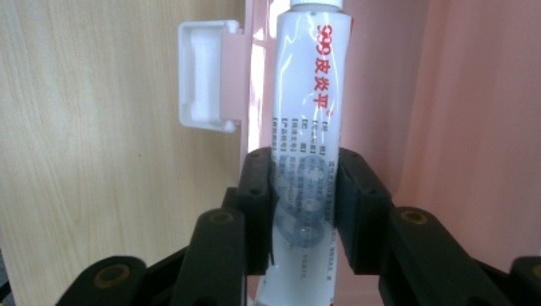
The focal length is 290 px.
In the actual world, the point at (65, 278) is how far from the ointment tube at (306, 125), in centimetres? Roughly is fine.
30
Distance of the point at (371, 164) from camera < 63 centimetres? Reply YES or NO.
YES
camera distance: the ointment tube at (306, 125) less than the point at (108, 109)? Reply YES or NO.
YES
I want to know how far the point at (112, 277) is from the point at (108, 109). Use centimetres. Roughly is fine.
21
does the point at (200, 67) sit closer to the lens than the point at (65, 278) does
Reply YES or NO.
YES
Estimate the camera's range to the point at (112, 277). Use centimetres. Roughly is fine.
6
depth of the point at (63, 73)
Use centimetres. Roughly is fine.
22
